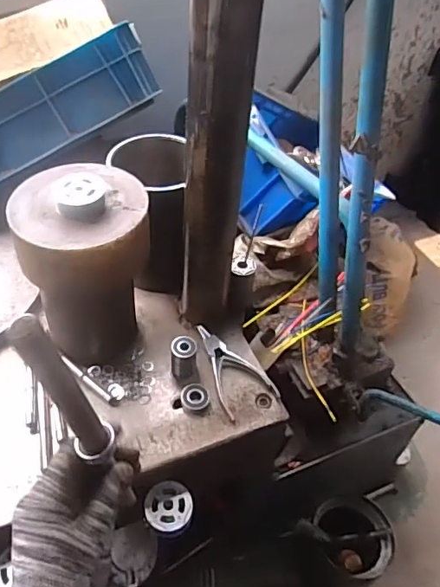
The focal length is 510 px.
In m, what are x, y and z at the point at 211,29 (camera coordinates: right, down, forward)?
(-0.007, -0.227, 0.416)

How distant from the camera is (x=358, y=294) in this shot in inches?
27.35

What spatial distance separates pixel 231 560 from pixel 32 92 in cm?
83.4

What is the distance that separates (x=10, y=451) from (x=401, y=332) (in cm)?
96.2

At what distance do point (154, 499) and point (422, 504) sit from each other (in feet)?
2.095

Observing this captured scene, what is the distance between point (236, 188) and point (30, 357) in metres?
0.330

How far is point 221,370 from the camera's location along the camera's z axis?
25.91 inches

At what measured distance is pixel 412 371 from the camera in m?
1.222

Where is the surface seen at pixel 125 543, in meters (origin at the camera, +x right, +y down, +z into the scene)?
(-0.163, 0.418, 0.893)

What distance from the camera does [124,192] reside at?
543mm

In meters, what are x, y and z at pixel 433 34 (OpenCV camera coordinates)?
(0.569, -0.697, 1.348)

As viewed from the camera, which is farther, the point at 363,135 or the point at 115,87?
the point at 115,87

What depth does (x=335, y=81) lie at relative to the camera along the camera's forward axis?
581 millimetres

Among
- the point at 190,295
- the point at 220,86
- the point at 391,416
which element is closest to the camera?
the point at 220,86

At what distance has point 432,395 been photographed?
1.197m

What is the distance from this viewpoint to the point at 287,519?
37.96 inches

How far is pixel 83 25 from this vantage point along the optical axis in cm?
73.3

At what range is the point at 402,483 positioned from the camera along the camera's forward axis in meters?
1.055

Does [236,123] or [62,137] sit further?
[62,137]

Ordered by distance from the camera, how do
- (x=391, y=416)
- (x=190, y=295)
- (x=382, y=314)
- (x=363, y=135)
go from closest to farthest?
1. (x=363, y=135)
2. (x=190, y=295)
3. (x=391, y=416)
4. (x=382, y=314)

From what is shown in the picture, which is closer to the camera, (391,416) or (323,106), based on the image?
(323,106)

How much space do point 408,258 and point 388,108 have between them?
20.41 inches

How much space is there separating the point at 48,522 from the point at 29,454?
8.15 inches
